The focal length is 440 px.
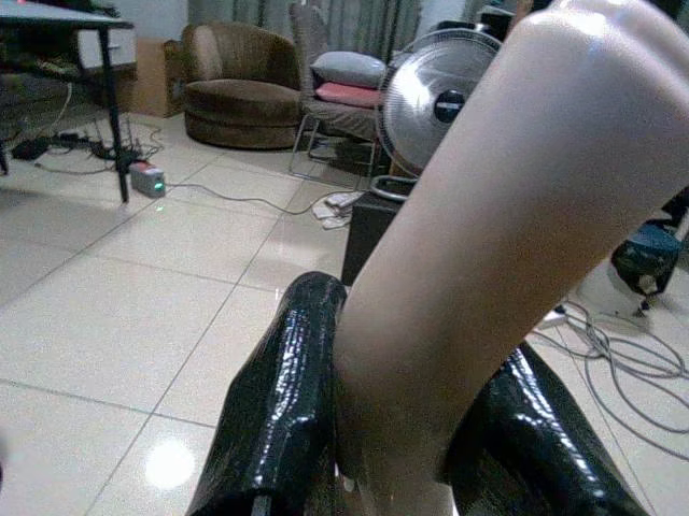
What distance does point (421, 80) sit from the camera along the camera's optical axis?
1.253m

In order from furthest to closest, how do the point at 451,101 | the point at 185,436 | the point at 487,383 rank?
the point at 451,101, the point at 185,436, the point at 487,383

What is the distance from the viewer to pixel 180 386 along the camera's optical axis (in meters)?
0.972

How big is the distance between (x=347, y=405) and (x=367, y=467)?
0.010m

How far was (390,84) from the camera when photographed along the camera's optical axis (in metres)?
1.273

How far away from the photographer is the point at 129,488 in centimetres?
77.2

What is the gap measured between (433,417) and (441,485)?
19 mm

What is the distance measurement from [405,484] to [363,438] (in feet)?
0.036

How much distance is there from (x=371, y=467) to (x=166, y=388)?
1.015 m

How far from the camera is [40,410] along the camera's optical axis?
0.879 m

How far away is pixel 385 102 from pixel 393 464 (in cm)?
130.8

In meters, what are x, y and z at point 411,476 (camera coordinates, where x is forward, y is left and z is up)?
(0.068, -0.011, -0.035)

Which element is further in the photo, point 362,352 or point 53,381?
point 53,381

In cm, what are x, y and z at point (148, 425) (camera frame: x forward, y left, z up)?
(87.9, 39.4, -34.8)

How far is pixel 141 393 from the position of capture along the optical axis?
0.942 meters

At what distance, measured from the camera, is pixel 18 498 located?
0.740 meters

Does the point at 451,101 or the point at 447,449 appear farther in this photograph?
the point at 451,101

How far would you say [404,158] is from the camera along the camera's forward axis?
131.9cm

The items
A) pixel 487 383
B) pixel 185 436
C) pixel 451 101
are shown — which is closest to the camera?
pixel 487 383

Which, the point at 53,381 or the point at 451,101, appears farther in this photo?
the point at 451,101

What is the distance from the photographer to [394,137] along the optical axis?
129.8cm

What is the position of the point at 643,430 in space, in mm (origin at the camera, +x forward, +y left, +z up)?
(1040, -713, -424)
